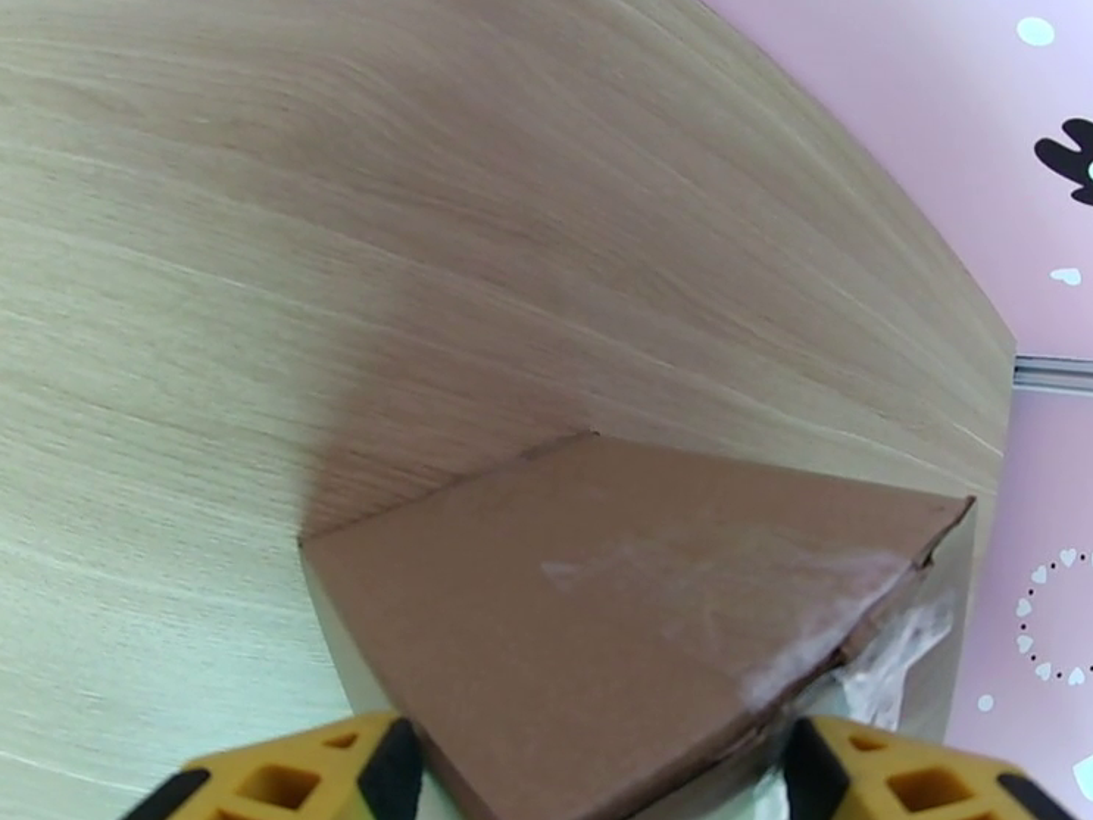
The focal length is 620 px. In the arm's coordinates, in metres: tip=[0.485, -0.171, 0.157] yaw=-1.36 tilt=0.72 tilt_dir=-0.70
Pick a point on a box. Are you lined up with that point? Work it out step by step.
Box: pixel (597, 621)
Where the gripper would land if lowered vertically: (611, 743)
Gap right in the picture ~ 0.013 m (as if seen from straight overhead; perspective puts the point's pixel left of the landing spot)
Gap up in the picture ~ 0.013 m
Picture right, in the arm's axes = (cos(yaw), sin(yaw)) = (cos(-1.36), sin(-1.36)) = (0.209, -0.978)
Picture up, in the arm's axes = (-sin(yaw), cos(yaw)) = (0.978, 0.209)
Move = gap right * picture right + gap up * picture up = 0.013 * (0.209, -0.978) + 0.013 * (0.978, 0.209) = (0.015, -0.010) m
Goal = tip + move = (0.485, -0.171) + (0.015, -0.010) = (0.500, -0.181) m
Length of the move = sqrt(0.015**2 + (-0.010)**2) = 0.018 m
Lined up (within 0.02 m)? 0.018 < 0.02, so yes
